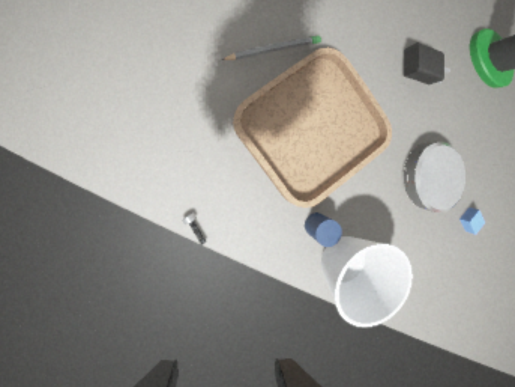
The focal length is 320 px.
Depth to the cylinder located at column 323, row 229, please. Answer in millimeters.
317
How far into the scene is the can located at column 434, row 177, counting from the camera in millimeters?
339
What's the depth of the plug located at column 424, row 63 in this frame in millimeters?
321
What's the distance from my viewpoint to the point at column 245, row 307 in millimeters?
1223
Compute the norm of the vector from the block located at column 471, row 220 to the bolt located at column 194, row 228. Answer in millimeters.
363
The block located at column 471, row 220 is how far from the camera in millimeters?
366
